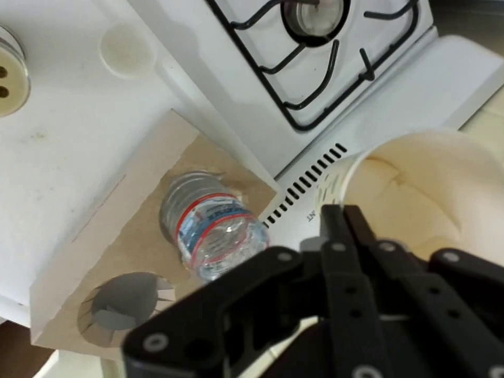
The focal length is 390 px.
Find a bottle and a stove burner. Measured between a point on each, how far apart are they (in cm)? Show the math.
Bottle: at (216, 226), depth ≈ 27.4 cm
Stove burner: at (318, 19), depth ≈ 45.4 cm
Offset across the image ≈ 24.7 cm
Depth offset = 45.4 − 27.4 = 18.0 cm
Total distance = √(offset across the image² + depth offset²) = √(24.7² + 18.0²) = 30.6 cm
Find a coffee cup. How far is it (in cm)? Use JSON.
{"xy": [434, 184], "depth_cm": 21.1}
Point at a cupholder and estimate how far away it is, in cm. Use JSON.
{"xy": [132, 246], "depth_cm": 31.6}
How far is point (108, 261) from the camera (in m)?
0.31
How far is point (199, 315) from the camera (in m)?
0.09
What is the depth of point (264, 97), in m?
0.45
